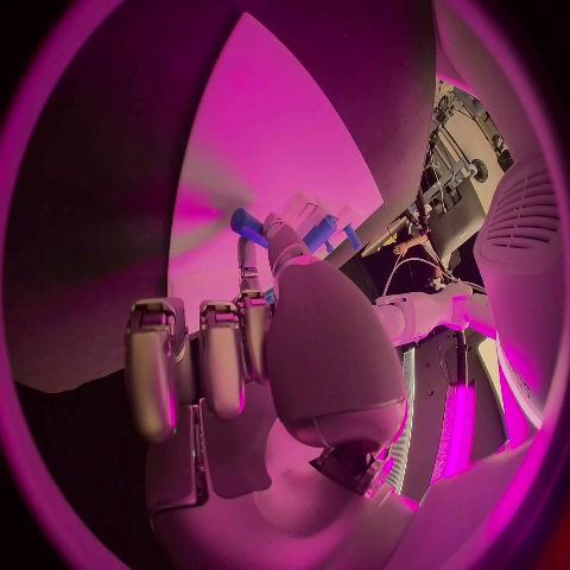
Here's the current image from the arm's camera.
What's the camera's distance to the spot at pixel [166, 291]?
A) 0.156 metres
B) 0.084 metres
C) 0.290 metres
A
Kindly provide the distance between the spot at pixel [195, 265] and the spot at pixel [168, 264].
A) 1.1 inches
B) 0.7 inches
A
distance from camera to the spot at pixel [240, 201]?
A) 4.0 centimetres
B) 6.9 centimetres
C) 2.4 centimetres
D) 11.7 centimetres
D
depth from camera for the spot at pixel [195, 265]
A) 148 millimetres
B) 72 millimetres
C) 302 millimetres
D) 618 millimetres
A
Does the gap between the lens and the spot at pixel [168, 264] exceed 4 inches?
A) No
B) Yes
B
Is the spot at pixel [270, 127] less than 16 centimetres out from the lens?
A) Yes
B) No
A
